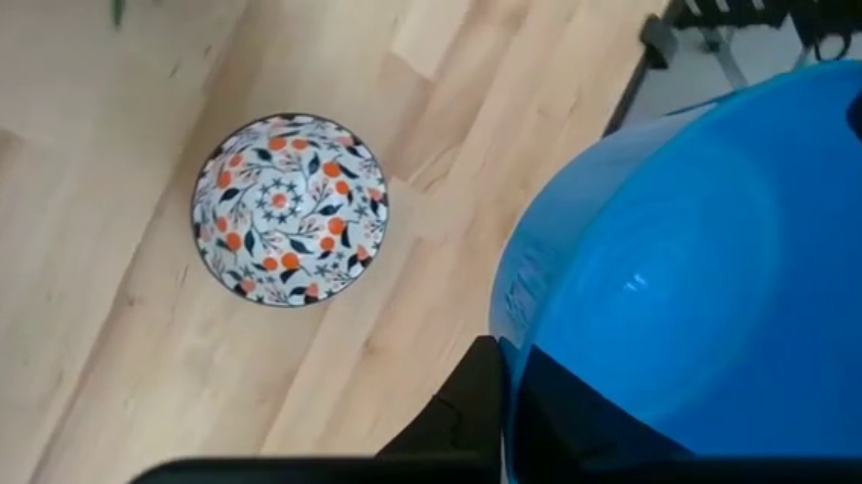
How wide is the floral bowl near (x=289, y=211) from the gripper's point of view (inches)? No need to be exact. Use a full sentence.
Edge to edge, the floral bowl near (x=289, y=211) spans 5 inches.
Do you think the wooden table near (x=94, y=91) or the blue bowl near (x=732, y=289) is closer to the camera? Use a full sentence.
Comparing how far the wooden table and the blue bowl near (x=732, y=289) are from the camera, the nearer is the blue bowl.
